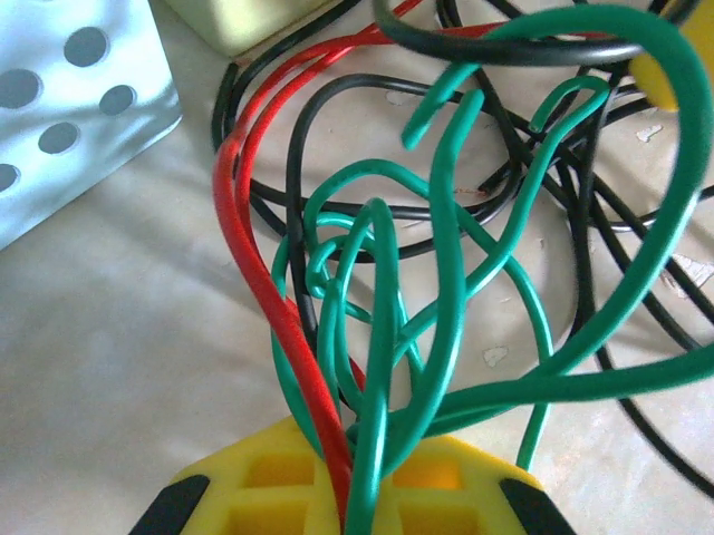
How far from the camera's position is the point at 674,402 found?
0.365 ft

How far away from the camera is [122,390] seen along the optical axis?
0.328 feet

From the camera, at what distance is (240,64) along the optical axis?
0.131m

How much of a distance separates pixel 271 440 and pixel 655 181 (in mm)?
134

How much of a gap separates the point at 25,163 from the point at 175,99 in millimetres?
38

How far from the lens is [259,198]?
4.57 inches

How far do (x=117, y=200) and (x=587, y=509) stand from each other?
139 mm

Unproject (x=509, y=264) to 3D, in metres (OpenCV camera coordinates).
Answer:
(0.041, -0.002, 0.114)

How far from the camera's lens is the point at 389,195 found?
0.401 ft

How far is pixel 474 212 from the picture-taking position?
120 mm

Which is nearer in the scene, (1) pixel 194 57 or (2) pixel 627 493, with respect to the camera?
(2) pixel 627 493

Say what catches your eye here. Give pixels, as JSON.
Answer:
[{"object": "red cable", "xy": [250, 245]}]

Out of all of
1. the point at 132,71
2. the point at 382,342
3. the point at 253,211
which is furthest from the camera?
the point at 253,211

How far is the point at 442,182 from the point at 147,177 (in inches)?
3.47

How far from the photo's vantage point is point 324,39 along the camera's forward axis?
138mm

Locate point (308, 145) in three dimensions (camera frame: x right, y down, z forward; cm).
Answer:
(-1.2, -3.6, 12.5)

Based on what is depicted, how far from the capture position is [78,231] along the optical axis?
11.1 cm

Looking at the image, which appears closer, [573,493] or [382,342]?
[382,342]
